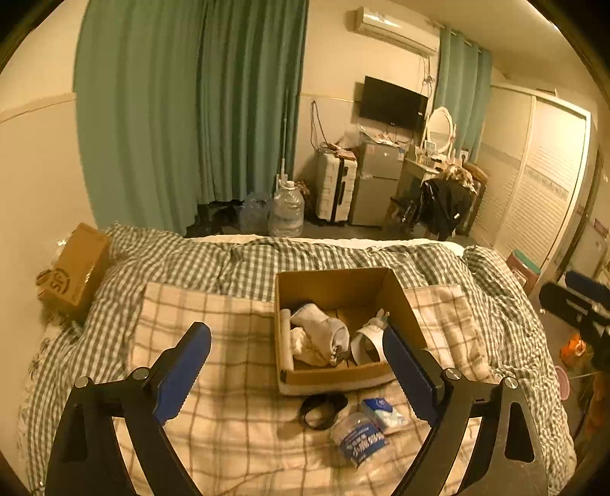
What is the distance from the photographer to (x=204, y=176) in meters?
2.027

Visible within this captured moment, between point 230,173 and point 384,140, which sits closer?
point 384,140

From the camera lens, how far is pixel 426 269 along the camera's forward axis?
538 millimetres

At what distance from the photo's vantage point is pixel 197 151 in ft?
6.131

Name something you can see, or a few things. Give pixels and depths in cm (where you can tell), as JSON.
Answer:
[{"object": "brown parcel box", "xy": [76, 267]}, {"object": "black band", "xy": [321, 409]}, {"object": "tissue pack", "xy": [384, 413], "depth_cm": 27.5}, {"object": "checked duvet", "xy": [266, 255], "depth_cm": 54.7}, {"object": "tape roll", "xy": [365, 343]}, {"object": "open cardboard box", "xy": [331, 284], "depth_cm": 42.4}]

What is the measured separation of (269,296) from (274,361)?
14.9 centimetres

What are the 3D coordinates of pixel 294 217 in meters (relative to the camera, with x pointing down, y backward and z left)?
(-0.329, -1.743, 0.012)

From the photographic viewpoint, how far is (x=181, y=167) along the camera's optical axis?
5.029ft

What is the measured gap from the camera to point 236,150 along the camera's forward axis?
2.006 m

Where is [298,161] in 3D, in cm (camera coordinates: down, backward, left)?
(-95.9, -213.4, -2.1)

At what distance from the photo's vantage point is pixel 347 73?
1.601 m

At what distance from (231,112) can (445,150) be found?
2.249m

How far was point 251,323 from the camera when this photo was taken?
16.58 inches

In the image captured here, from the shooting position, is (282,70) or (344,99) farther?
(344,99)

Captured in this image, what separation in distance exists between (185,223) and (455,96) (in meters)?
2.980

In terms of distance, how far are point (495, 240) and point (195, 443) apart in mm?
2946

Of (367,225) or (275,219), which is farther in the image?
(367,225)

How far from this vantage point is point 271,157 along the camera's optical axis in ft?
6.884
